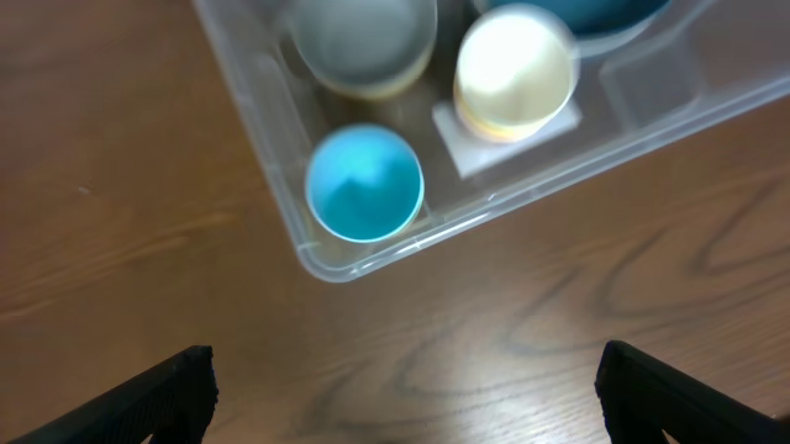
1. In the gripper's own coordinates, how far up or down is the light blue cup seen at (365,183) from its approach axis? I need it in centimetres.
down by 3.7
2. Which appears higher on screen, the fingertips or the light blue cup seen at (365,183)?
the light blue cup seen at (365,183)
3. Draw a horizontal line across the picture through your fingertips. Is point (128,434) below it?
yes
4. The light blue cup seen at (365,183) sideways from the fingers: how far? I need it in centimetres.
left by 2.5
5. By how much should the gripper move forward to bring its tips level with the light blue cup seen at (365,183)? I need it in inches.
8.8
